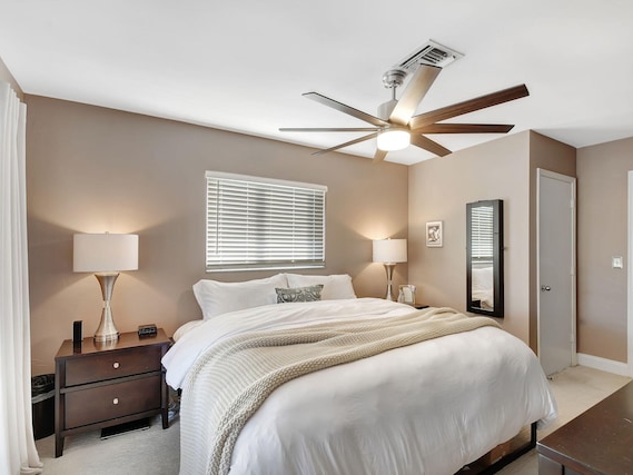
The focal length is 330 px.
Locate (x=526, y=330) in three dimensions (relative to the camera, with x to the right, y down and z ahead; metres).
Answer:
(2.14, 0.95, 3.34)

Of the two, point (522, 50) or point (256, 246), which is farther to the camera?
point (256, 246)

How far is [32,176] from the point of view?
2613 millimetres

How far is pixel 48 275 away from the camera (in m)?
2.63

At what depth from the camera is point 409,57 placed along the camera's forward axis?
6.76 feet

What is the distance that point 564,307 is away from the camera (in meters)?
3.77

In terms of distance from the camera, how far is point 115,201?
288 centimetres

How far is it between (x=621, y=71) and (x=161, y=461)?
13.3ft

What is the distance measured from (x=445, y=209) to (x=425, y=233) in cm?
43

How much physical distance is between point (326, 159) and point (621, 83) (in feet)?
8.85

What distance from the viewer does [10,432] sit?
1.90 m

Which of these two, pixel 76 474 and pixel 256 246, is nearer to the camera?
pixel 76 474

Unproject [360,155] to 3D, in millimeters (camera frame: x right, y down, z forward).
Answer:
(582, -1076, 4309)

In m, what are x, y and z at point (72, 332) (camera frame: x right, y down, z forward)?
(-1.96, 0.76, 2.67)

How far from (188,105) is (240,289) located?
1688 millimetres

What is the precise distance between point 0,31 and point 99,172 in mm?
1132

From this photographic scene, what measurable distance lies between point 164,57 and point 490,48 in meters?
2.04

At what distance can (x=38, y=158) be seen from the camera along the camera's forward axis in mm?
2629

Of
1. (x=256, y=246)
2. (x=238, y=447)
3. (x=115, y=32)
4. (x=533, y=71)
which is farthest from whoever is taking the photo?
(x=256, y=246)

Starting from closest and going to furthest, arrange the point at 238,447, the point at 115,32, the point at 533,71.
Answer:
the point at 238,447
the point at 115,32
the point at 533,71

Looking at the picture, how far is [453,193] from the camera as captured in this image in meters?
4.16

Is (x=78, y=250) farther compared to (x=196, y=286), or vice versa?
(x=196, y=286)

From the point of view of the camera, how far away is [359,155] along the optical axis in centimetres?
431
